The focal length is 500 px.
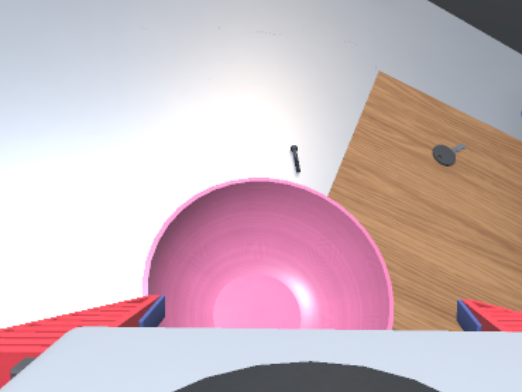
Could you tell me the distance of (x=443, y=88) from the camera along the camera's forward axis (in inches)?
21.44

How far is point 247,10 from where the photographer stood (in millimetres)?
539

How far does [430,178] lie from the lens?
0.463m

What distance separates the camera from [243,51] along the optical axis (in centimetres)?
50.2

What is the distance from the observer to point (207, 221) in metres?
0.349

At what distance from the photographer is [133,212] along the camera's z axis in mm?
381

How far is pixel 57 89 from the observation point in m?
0.427
